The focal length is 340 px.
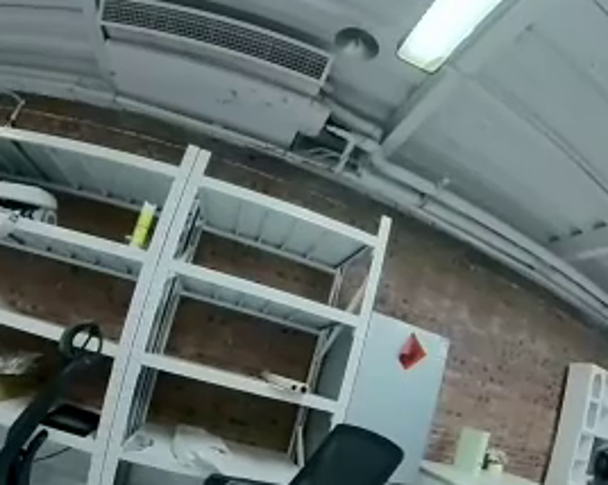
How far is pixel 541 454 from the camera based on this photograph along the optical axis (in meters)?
2.491

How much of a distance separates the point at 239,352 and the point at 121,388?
894 mm

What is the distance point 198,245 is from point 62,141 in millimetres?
989

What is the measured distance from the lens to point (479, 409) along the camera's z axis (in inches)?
96.11

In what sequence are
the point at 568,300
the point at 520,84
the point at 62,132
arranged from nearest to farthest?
the point at 520,84 < the point at 62,132 < the point at 568,300

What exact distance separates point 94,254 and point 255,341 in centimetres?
109.2

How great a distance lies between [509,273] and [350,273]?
64.68 inches

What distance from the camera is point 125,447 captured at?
1.174 meters

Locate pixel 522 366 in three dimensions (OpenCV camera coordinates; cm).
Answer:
(204.0, 102.0, 270.2)

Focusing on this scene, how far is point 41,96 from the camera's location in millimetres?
2277

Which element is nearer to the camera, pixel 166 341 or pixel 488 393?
pixel 166 341

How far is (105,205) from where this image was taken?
6.896ft

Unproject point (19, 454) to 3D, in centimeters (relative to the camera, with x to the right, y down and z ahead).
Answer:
(-94.2, 61.3, 76.2)

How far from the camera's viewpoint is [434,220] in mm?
2634

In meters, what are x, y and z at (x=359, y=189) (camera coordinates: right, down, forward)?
(0.412, -0.406, 2.643)

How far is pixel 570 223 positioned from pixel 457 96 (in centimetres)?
164.2

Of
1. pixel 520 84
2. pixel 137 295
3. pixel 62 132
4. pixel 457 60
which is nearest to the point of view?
pixel 137 295

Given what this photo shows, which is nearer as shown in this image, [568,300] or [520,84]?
[520,84]

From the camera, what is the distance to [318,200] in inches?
101.07

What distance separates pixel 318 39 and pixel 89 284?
1.993m

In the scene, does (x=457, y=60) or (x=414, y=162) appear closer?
(x=457, y=60)

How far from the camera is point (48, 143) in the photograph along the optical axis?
1514 millimetres

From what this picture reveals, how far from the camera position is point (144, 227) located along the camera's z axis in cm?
153.7
